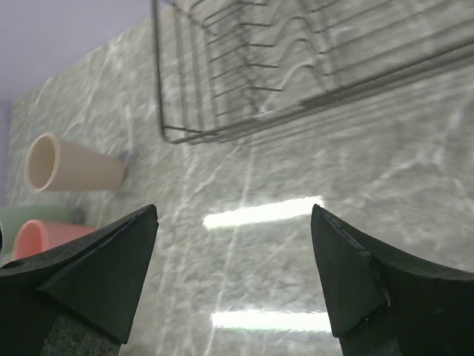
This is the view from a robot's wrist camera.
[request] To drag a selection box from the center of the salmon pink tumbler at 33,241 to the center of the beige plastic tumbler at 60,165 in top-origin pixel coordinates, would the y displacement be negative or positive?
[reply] Negative
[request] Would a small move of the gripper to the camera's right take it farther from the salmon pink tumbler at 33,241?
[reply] Yes
